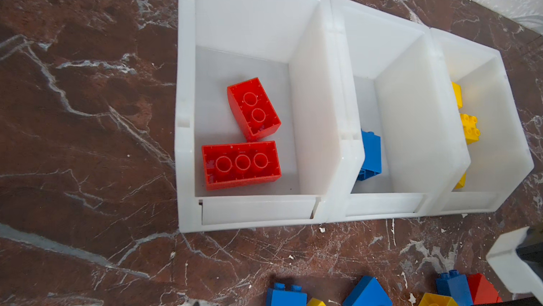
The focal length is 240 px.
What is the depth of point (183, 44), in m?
0.154
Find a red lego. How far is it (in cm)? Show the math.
Pixel: (257, 119)
Opposite edges: (235, 118), (269, 100)
Size in pixels = sqrt((269 - 235)^2 + (118 - 100)^2) = 38 px
Physical size ≈ 3.6 cm
Depth = focal length * physical size / size in pixels = 240 * 3.6 / 38 = 22.7 cm
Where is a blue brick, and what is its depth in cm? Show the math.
Pixel: (452, 283)
Opposite edges: (440, 276), (472, 299)
Size in pixels = sqrt((472 - 440)^2 + (299 - 276)^2) = 39 px
Physical size ≈ 4.3 cm
Depth = focal length * physical size / size in pixels = 240 * 4.3 / 39 = 26.5 cm
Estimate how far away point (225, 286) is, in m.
0.201
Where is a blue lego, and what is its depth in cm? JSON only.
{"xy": [286, 302], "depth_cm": 20.0}
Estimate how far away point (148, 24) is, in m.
0.229
